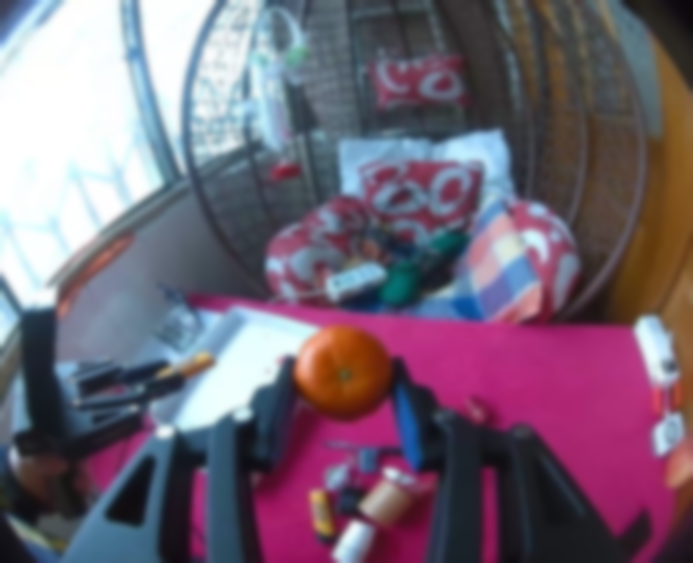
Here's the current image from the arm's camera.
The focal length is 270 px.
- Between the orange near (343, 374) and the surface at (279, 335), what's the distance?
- approx. 43.9 centimetres
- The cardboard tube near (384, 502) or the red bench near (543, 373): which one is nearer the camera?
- the cardboard tube
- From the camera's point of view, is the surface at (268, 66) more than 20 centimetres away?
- yes
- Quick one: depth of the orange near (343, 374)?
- approx. 9.6 centimetres
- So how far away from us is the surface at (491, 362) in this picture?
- approx. 36.9 centimetres
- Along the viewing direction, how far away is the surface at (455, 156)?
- approx. 74.8 centimetres
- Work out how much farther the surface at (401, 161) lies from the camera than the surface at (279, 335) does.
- approx. 27.7 centimetres
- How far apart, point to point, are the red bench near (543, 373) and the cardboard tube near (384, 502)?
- approx. 30.5 centimetres
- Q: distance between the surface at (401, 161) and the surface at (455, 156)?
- approx. 18.0 centimetres
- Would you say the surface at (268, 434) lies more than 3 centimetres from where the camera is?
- yes
